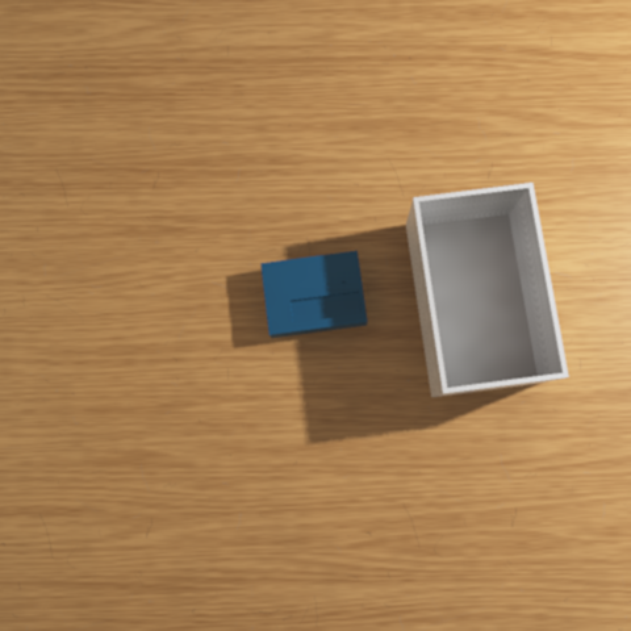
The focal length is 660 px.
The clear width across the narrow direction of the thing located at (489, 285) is 0.116 m.
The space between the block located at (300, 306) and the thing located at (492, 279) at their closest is 0.061 m.
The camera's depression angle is 80°.
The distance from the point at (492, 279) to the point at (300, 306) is 0.222 m.
